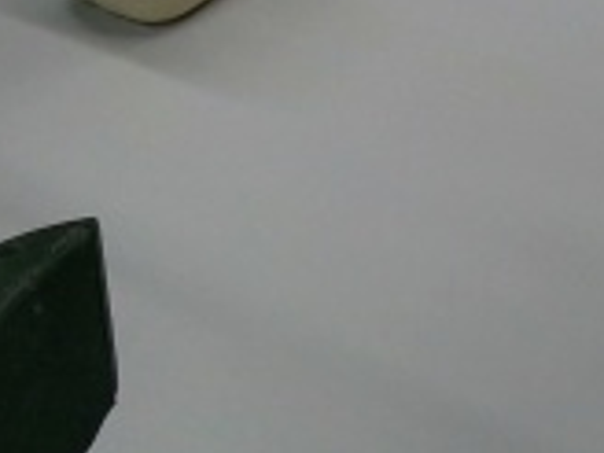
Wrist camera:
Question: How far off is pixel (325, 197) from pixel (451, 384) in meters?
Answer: 0.085 m

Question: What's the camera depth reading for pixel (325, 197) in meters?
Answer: 0.275 m

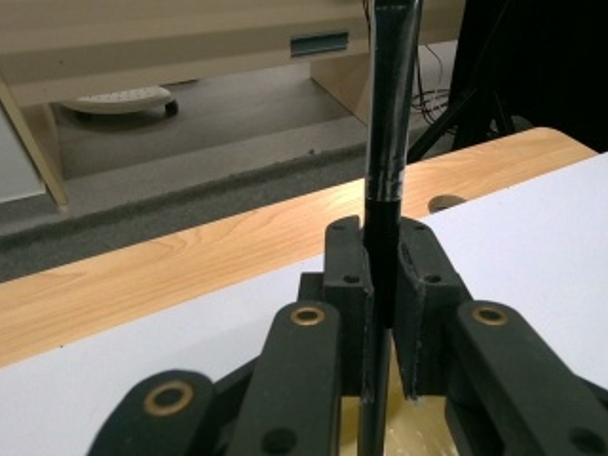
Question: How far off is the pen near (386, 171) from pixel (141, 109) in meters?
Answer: 1.741 m

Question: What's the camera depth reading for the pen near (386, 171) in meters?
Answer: 0.082 m

